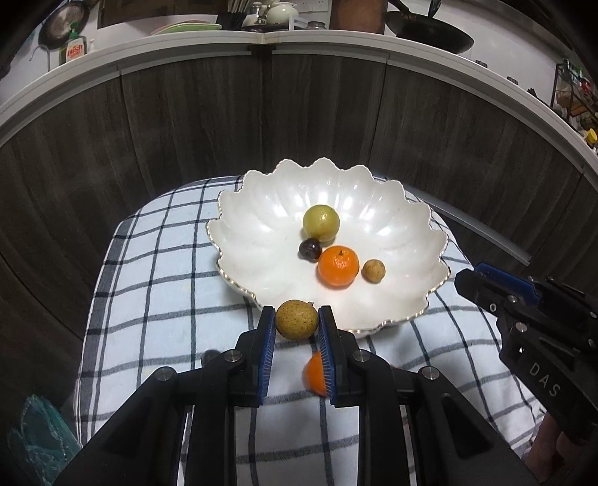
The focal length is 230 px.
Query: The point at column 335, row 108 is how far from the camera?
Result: 0.525 metres or so.
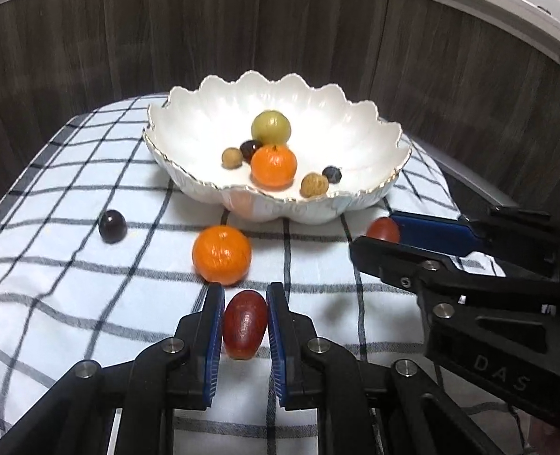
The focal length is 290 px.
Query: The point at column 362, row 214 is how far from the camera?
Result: 0.288 metres or so.
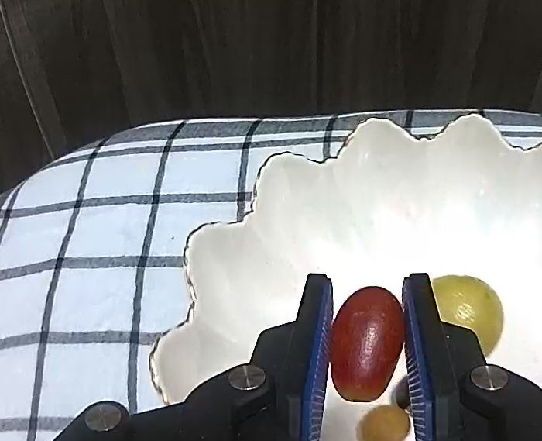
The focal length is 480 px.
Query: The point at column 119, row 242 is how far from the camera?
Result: 0.305 metres or so.
